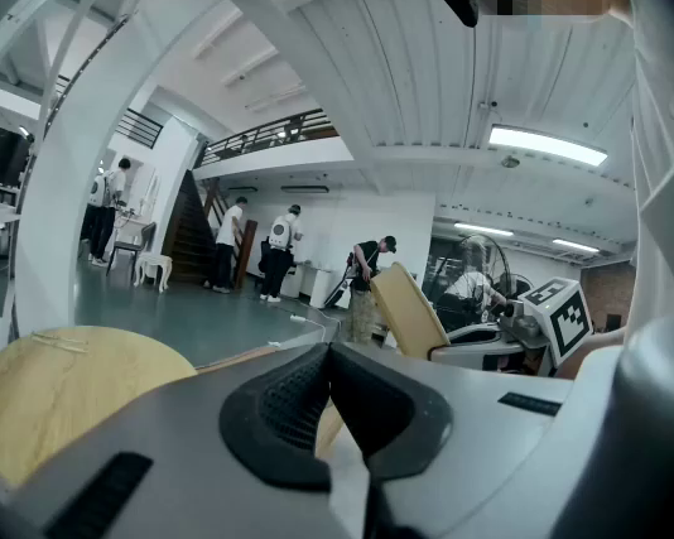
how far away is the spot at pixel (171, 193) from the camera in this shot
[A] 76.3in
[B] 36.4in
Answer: [A]
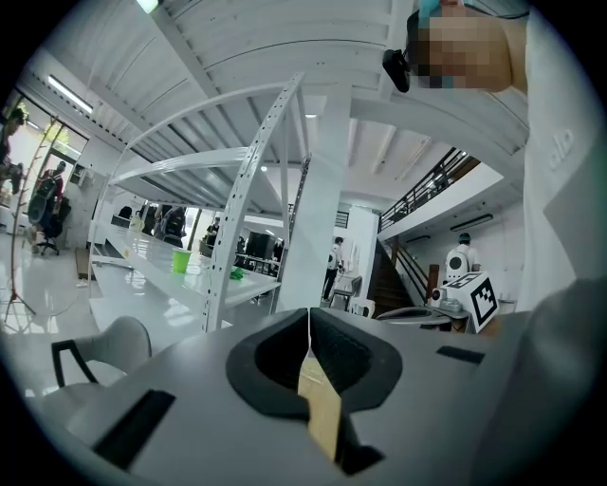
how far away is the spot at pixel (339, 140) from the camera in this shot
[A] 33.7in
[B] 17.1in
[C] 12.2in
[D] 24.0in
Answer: [A]
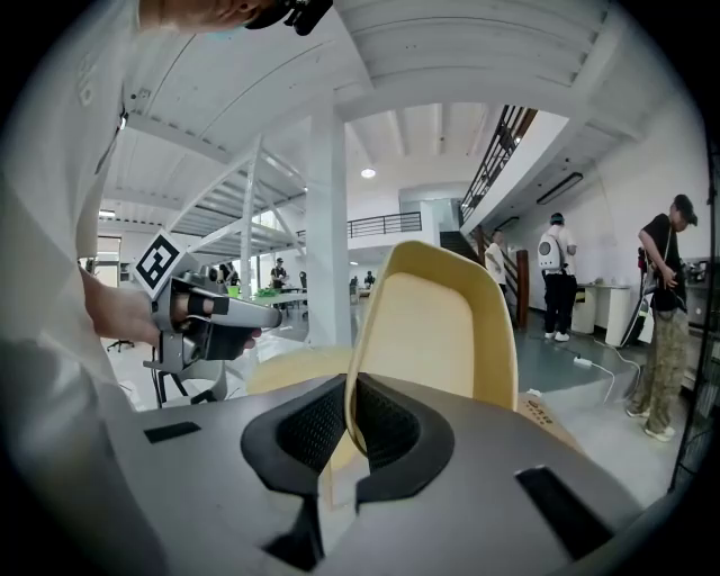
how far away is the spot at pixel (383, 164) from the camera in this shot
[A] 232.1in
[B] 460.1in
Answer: [A]
